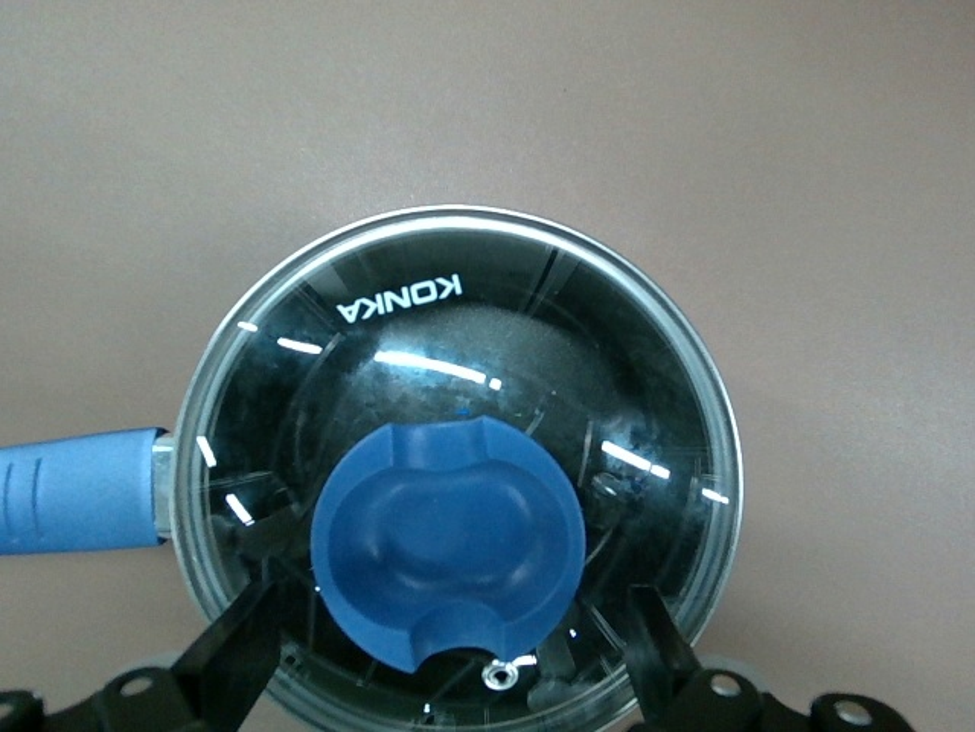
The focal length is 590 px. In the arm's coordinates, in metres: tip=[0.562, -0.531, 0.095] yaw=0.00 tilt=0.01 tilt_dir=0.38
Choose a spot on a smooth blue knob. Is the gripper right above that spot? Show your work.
Smooth blue knob: at (448, 534)
Going straight down, the gripper lands at: (455, 596)
Offset right in the image ≈ 0.001 m
Offset up in the image ≈ 0.025 m
Image right, in the arm's axes = (cos(yaw), sin(yaw)) = (cos(0.00), sin(0.00)) = (1.000, 0.000)
Image up, in the arm's axes = (-sin(yaw), cos(yaw)) = (0.000, 1.000)
Move = offset right · image right + offset up · image up = 0.001 · (1.000, 0.000) + 0.025 · (0.000, 1.000) = (0.001, 0.025) m
Goal = tip + move = (0.562, -0.531) + (0.001, 0.025) = (0.563, -0.506) m
Distance to move = √(0.001² + 0.025²) = 0.025 m
Lined up (within 0.02 m)? 0.025 ≥ 0.02, so no
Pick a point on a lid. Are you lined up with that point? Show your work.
Lid: at (454, 319)
Going straight down, the gripper lands at: (455, 596)
Offset right in the image ≈ 0.001 m
Offset up in the image ≈ 0.077 m
Image right, in the arm's axes = (cos(yaw), sin(yaw)) = (cos(0.00), sin(0.00)) = (1.000, 0.000)
Image up, in the arm's axes = (-sin(yaw), cos(yaw)) = (0.000, 1.000)
Move = offset right · image right + offset up · image up = 0.001 · (1.000, 0.000) + 0.077 · (0.000, 1.000) = (0.001, 0.077) m
Goal = tip + move = (0.562, -0.531) + (0.001, 0.077) = (0.563, -0.454) m
Distance to move = √(0.001² + 0.077²) = 0.077 m
Lined up (within 0.02 m)? 0.077 ≥ 0.02, so no
